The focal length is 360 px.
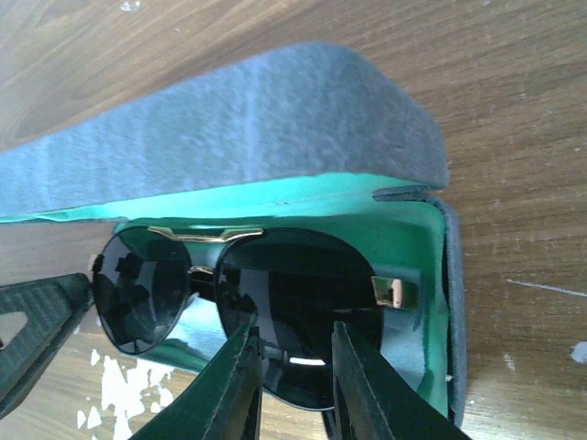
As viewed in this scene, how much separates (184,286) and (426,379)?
8.7cm

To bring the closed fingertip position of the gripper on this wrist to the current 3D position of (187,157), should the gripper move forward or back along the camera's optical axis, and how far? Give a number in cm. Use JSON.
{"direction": "back", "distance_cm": 4.6}

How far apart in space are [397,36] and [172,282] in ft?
0.387

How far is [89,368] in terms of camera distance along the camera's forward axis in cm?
22.5

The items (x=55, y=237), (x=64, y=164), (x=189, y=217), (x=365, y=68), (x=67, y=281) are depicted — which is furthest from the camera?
(x=55, y=237)

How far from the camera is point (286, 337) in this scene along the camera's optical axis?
10.7cm

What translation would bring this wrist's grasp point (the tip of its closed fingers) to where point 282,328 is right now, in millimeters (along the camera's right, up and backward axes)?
(-4, 1, -12)

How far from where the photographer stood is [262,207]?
113 mm

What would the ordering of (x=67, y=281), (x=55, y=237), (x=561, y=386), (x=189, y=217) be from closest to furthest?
(x=561, y=386) < (x=189, y=217) < (x=67, y=281) < (x=55, y=237)

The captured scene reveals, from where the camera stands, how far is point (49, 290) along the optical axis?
0.468 ft

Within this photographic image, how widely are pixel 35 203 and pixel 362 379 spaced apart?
78 millimetres

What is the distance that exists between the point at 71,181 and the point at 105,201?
0.012 meters

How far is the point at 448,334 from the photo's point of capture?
96mm

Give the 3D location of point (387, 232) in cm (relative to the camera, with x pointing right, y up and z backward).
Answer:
(2.8, -0.3, -10.9)

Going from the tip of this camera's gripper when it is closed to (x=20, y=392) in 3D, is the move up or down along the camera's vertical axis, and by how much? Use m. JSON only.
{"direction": "down", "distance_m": 0.047}

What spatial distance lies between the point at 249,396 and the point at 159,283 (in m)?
0.072

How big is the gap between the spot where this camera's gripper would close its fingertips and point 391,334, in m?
0.032

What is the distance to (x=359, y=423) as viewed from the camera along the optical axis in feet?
0.234

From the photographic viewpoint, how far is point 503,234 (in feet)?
0.328

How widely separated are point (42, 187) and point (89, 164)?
0.77 inches

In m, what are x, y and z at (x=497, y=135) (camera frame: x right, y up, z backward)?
(0.057, 0.024, -0.101)

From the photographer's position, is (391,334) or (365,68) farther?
(391,334)

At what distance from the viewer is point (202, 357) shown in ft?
0.499

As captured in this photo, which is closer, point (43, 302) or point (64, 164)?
point (64, 164)

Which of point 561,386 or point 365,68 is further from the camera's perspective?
point 561,386

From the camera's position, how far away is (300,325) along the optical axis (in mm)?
105

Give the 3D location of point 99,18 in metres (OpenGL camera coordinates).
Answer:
(-0.122, 0.127, -0.222)
